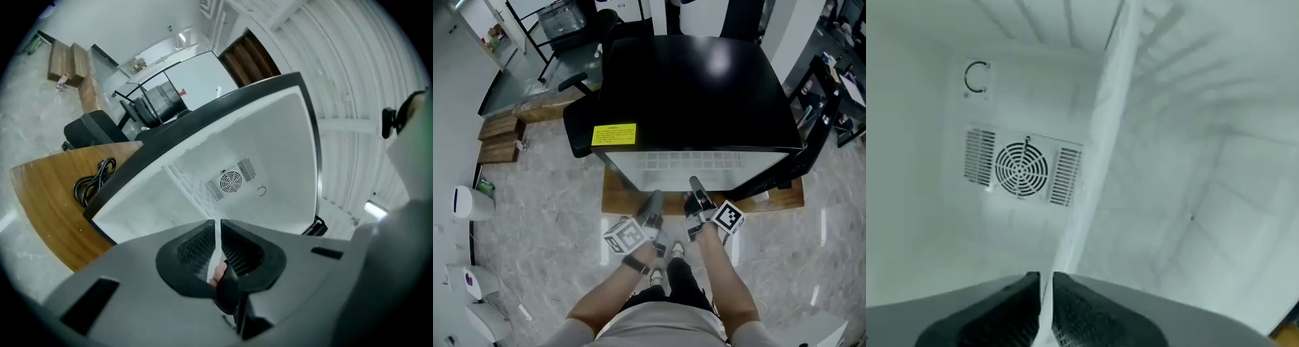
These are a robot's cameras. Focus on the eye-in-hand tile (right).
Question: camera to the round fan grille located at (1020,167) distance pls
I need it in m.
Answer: About 0.281 m from the camera.

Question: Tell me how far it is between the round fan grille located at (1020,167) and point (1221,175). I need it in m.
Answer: 0.268 m

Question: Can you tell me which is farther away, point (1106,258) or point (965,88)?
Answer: point (1106,258)

